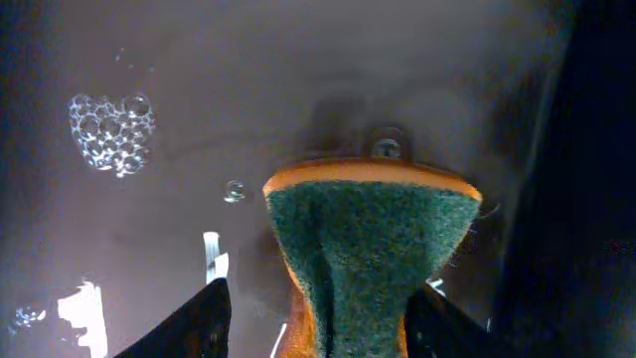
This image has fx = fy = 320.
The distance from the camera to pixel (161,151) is 4.1 in.
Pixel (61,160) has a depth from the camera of 4.2 in.
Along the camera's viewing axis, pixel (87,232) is 4.3 in out.
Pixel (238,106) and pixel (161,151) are 1.2 in apart.
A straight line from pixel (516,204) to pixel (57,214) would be 5.9 in long.
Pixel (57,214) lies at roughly 4.3 in from the camera.
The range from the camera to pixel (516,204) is 3.8 in.
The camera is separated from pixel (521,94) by 3.7 in.
